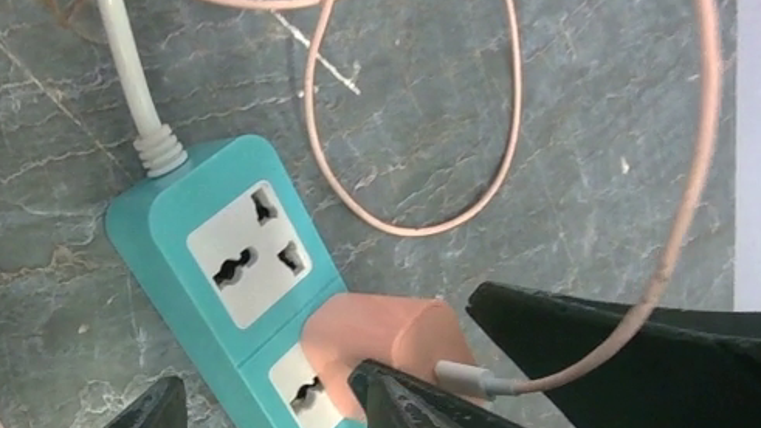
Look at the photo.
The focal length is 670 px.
**Someone told to hand over the right one of the pink plastic plug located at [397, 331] and the teal power strip, as seen in this photo, gives the pink plastic plug. Was that wrong?**
no

**Would the centre of the photo get closer to the teal power strip if the teal power strip were nudged slightly leftward?**
no

